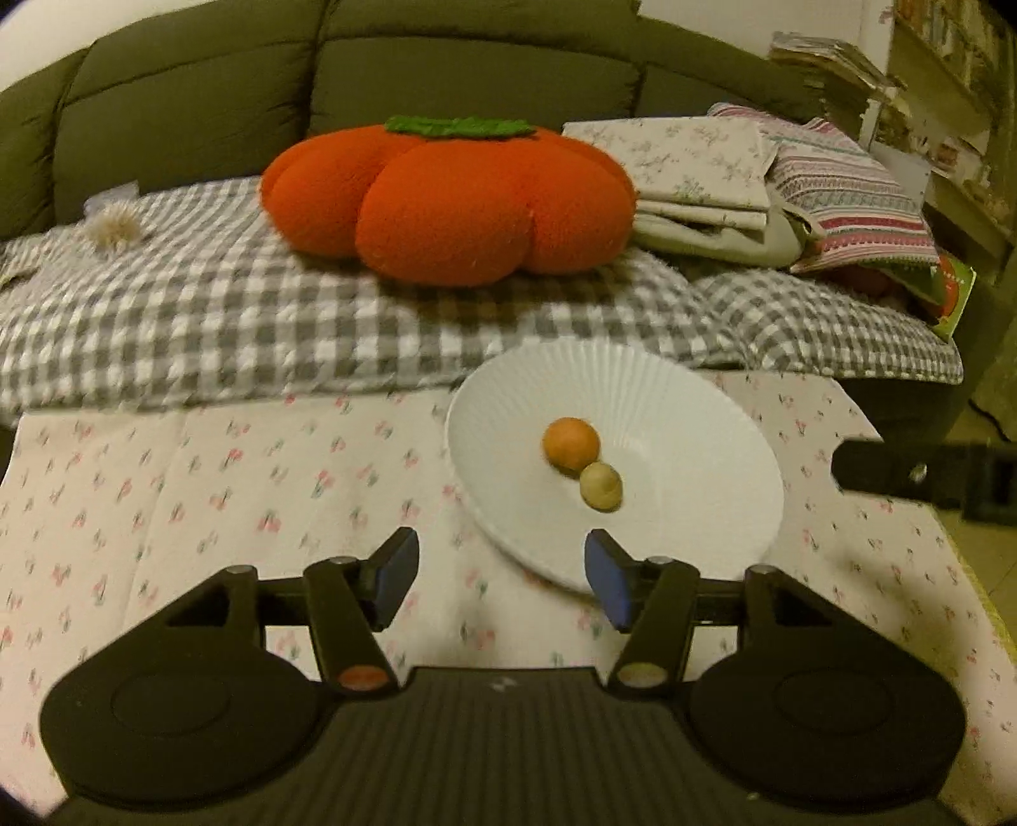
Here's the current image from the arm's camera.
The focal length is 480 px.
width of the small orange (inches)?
Approx. 1.3in.
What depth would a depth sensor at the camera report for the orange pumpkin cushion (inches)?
Approx. 11.8in.
